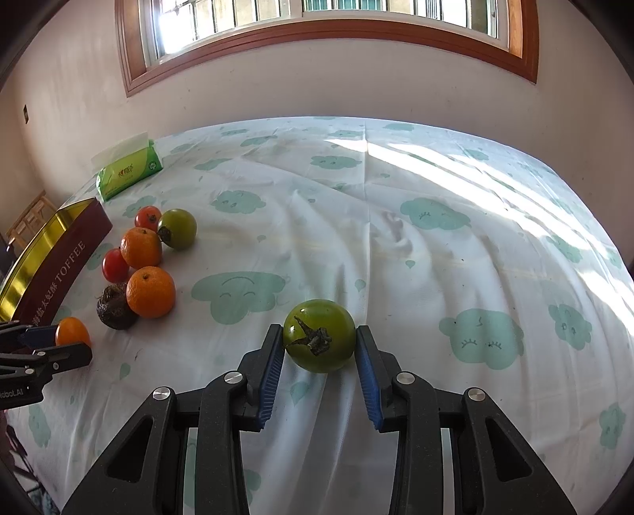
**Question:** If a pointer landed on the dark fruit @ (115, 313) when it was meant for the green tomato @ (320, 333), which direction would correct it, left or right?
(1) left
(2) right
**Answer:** 2

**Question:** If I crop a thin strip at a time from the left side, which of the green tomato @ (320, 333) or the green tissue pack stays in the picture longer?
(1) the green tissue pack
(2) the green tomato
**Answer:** 2

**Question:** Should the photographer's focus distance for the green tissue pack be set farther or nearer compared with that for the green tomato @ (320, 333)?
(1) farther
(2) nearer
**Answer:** 1

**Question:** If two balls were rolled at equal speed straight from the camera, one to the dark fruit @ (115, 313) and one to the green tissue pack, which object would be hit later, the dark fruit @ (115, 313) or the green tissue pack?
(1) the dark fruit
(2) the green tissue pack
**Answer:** 2

